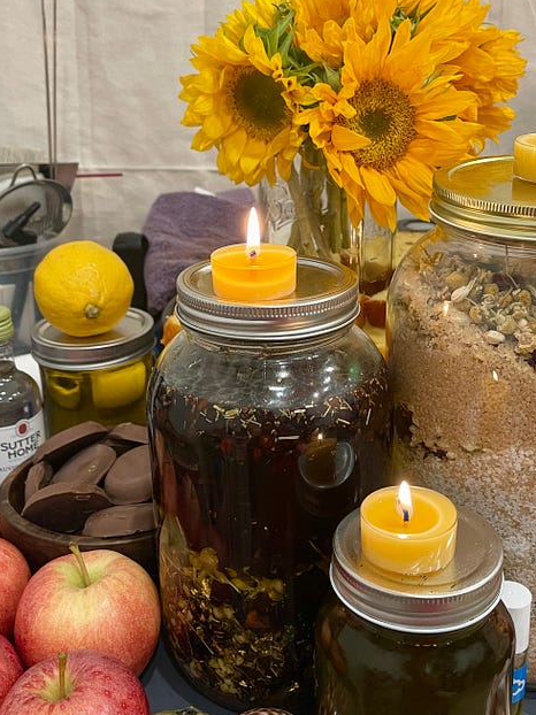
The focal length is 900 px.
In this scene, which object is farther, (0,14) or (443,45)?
(0,14)

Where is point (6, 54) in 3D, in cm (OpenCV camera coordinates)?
(-36, -41, 122)

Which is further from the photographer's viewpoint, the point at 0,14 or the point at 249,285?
the point at 0,14

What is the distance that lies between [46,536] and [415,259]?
13.9 inches

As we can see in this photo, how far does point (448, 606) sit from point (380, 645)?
0.05 metres

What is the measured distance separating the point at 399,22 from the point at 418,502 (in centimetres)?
35

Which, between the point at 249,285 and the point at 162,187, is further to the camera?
the point at 162,187

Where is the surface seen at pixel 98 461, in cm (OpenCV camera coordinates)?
(-14, 9, 77)

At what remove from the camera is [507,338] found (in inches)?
22.4

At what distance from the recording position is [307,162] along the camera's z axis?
27.7 inches

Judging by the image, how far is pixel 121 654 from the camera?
2.19 ft

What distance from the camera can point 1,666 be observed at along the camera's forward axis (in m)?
0.63

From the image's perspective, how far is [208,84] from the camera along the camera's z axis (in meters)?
0.68

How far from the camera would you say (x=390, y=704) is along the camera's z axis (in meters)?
0.54

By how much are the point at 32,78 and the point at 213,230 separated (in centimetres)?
35

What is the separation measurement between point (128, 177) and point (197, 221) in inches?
6.9

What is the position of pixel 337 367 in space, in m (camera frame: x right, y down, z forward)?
(0.05, 0.01, 0.60)

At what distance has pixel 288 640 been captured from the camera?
0.63 metres

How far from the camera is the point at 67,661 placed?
612mm

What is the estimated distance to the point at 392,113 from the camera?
64cm

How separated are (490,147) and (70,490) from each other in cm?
83
